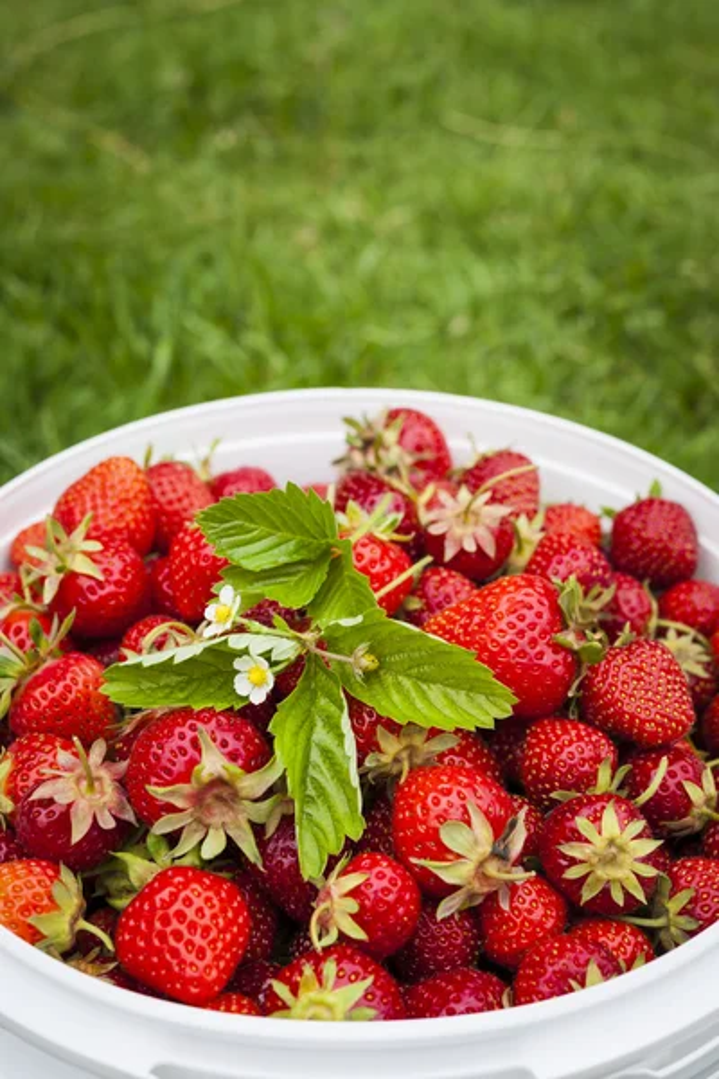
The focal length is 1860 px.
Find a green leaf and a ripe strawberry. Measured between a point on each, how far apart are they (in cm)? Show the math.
Green leaf: pixel (319, 765), depth ≈ 39.5 cm
Ripe strawberry: pixel (514, 639), depth ≈ 42.4 cm
Difference in the image plane ≈ 5.1 cm
Depth difference = 42.4 − 39.5 = 2.9 cm
Total distance = √(difference in the image plane² + depth difference²) = √(5.1² + 2.9²) = 5.9 cm
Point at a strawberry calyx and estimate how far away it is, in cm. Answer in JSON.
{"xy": [218, 804], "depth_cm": 39.9}
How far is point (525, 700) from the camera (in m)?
0.429
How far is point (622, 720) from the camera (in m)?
0.430
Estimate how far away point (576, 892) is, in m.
0.405
